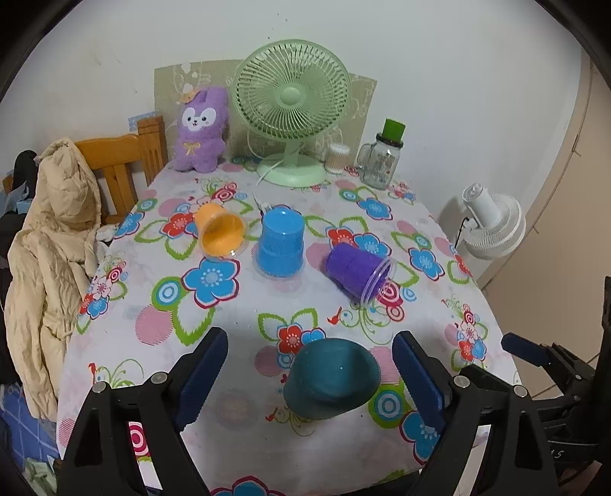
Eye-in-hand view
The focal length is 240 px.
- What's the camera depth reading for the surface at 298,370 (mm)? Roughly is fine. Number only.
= 148
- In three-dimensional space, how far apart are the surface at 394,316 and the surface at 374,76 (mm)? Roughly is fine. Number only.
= 606
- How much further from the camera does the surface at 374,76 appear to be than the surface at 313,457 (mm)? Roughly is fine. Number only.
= 281
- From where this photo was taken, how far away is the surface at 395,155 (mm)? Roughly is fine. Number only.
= 514
